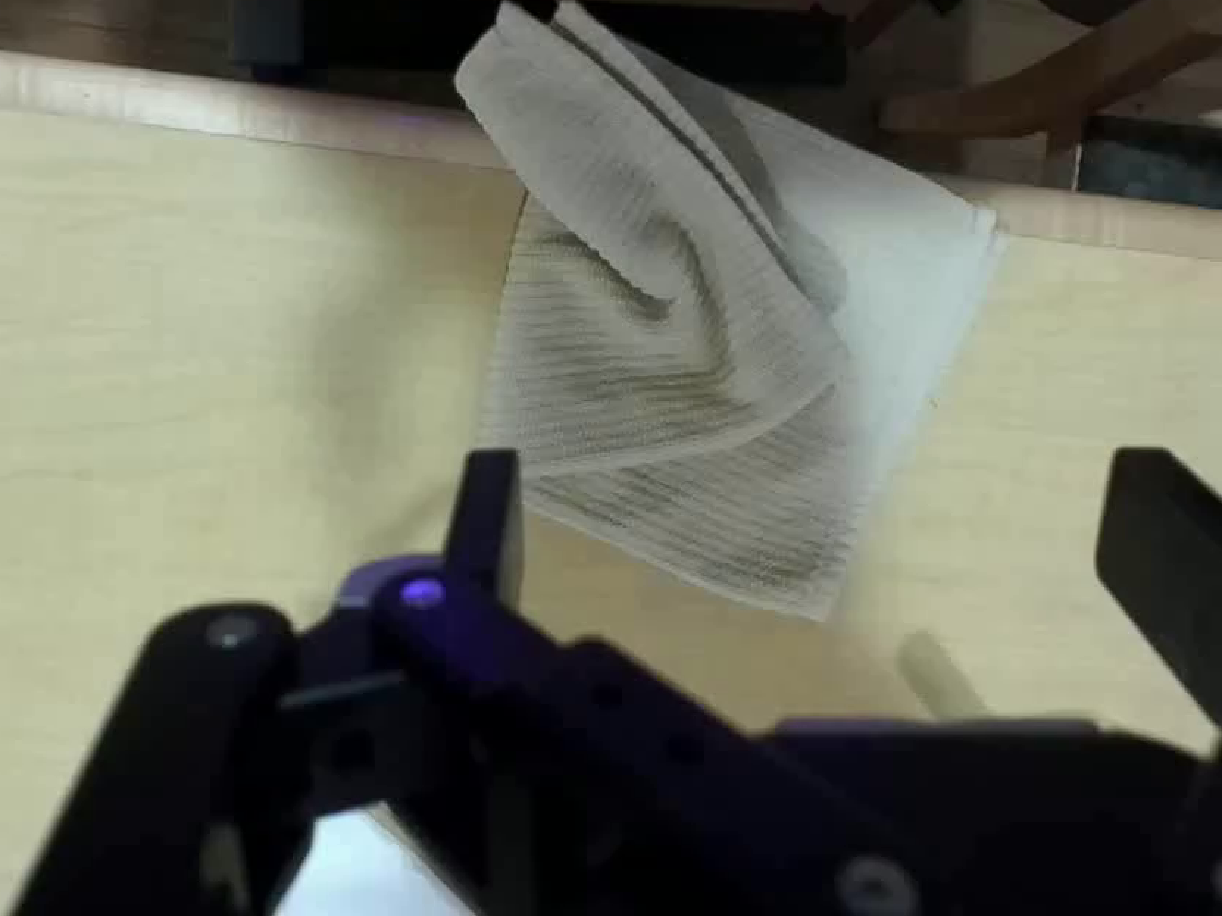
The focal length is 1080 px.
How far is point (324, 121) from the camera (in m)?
0.480
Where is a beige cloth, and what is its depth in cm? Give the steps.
Pixel: (750, 271)
Edge pixels: (556, 518), (758, 106)
Apparent size = sqrt((758 - 556)**2 + (518 - 106)**2) = 459 px
True size ~ 20.9 cm
Depth = focal length * true size / apparent size = 1080 * 20.9 / 459 = 49.2 cm
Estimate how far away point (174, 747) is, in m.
0.093
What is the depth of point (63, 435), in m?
0.481
